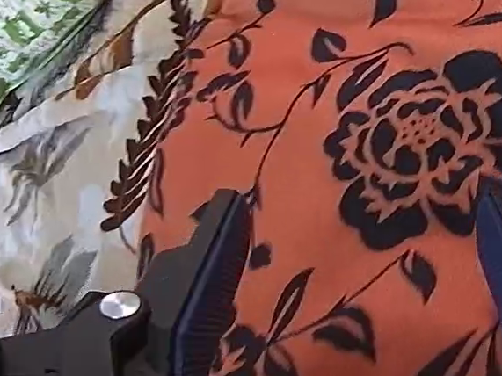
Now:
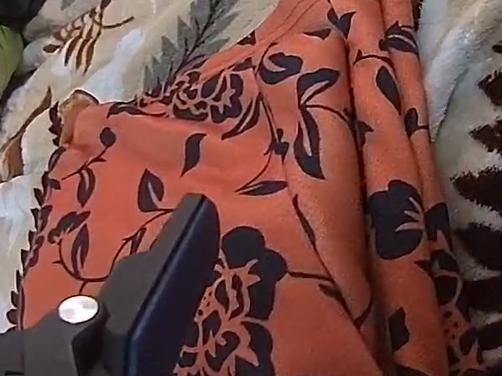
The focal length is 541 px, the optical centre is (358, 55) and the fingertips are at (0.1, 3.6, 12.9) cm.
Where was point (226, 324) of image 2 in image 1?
[462, 148]
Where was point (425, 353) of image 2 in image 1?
out of view
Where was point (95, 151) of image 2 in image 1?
[249, 19]
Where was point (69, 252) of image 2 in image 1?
[228, 106]
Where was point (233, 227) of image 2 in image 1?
[458, 53]
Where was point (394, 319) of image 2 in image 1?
out of view
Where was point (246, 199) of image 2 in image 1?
[469, 31]
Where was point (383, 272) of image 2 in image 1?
out of view
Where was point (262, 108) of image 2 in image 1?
out of view
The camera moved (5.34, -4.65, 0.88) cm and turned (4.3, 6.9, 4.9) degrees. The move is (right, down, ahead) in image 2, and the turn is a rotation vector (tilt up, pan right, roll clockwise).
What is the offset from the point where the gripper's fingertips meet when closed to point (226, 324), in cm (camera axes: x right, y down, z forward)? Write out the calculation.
Same point in image 1: (462, 148)
Lens distortion: too large to triangulate
Estimated depth ≈ 14.9 cm
Right of the camera ≈ -4.1 cm
Down from the camera ≈ 8.3 cm
Offset = (right, down, depth) - fingertips = (-4.1, 8.3, 14.9) - (0.1, 3.6, 12.9) = (-4.2, 4.7, 2.0) cm
If I closed now, would that point be between the fingertips? no
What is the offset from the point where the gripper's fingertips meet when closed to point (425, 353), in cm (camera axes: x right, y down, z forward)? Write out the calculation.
Same point in image 1: out of view, so can't triangulate
Estimated depth ≈ 13.2 cm
Right of the camera ≈ 1.9 cm
Down from the camera ≈ 8.2 cm
Offset = (right, down, depth) - fingertips = (1.9, 8.2, 13.2) - (0.1, 3.6, 12.9) = (1.8, 4.6, 0.3) cm
If I closed now, would that point be between the fingertips? no
